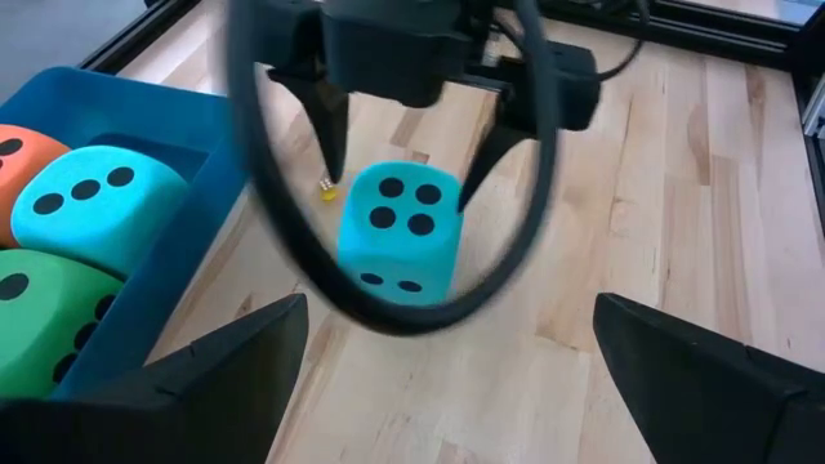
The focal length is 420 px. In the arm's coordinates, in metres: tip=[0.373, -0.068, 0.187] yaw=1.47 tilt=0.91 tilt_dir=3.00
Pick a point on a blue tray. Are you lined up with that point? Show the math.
Blue tray: pixel (90, 108)
Spot straight below the gripper: (418, 422)
Error right in the image: about -0.306 m
Error up in the image: about 0.262 m
Image right, in the arm's axes = (cos(yaw), sin(yaw)) = (cos(1.47), sin(1.47)) = (0.101, 0.995)
Image up, in the arm's axes = (-sin(yaw), cos(yaw)) = (-0.995, 0.101)
Move = error right * image right + error up * image up = -0.306 * (0.101, 0.995) + 0.262 * (-0.995, 0.101) = (-0.292, -0.278) m
Target = tip + move = (0.373, -0.068) + (-0.292, -0.278) = (0.081, -0.346) m
Distance to move = sqrt((-0.292)^2 + (-0.278)^2) = 0.403 m
Lined up (within 0.02 m)? 0.403 >= 0.02, so no
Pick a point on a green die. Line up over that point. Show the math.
Green die: pixel (58, 291)
Spot straight below the gripper: (418, 422)
Error right in the image: about -0.212 m
Error up in the image: about 0.057 m
Image right, in the arm's axes = (cos(yaw), sin(yaw)) = (cos(1.47), sin(1.47)) = (0.101, 0.995)
Image up, in the arm's axes = (-sin(yaw), cos(yaw)) = (-0.995, 0.101)
Move = error right * image right + error up * image up = -0.212 * (0.101, 0.995) + 0.057 * (-0.995, 0.101) = (-0.078, -0.205) m
Target = tip + move = (0.373, -0.068) + (-0.078, -0.205) = (0.295, -0.273) m
Distance to move = sqrt((-0.078)^2 + (-0.205)^2) = 0.219 m
Lined up before the move (within 0.02 m)? 0.219 >= 0.02, so no
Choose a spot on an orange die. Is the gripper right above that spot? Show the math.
Orange die: pixel (30, 148)
Spot straight below the gripper: (418, 422)
Error right in the image: about -0.276 m
Error up in the image: about 0.163 m
Image right, in the arm's axes = (cos(yaw), sin(yaw)) = (cos(1.47), sin(1.47)) = (0.101, 0.995)
Image up, in the arm's axes = (-sin(yaw), cos(yaw)) = (-0.995, 0.101)
Move = error right * image right + error up * image up = -0.276 * (0.101, 0.995) + 0.163 * (-0.995, 0.101) = (-0.190, -0.258) m
Target = tip + move = (0.373, -0.068) + (-0.190, -0.258) = (0.183, -0.326) m
Distance to move = sqrt((-0.190)^2 + (-0.258)^2) = 0.320 m
Lined up (within 0.02 m)? 0.320 >= 0.02, so no
